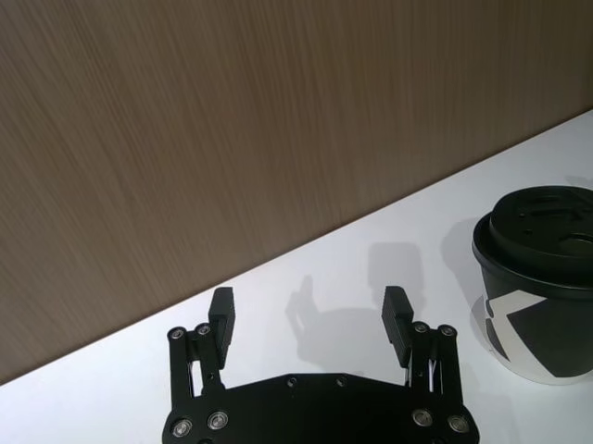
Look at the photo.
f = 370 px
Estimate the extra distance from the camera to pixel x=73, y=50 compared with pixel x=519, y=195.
Roughly 4.3 cm
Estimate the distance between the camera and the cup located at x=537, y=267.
Roughly 18.9 cm
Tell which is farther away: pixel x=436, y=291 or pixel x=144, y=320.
Pixel x=144, y=320
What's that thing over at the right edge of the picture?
It's a black and white takeaway cup with a black lid.
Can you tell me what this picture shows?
A black two-fingered gripper reaches over a white surface beside a wood-grain panel, with a lidded black and white cup off to one side.
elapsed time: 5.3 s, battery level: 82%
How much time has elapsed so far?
The elapsed time is 5.3 s.
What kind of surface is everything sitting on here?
A smooth white surface
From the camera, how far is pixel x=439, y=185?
Roughly 48.9 cm
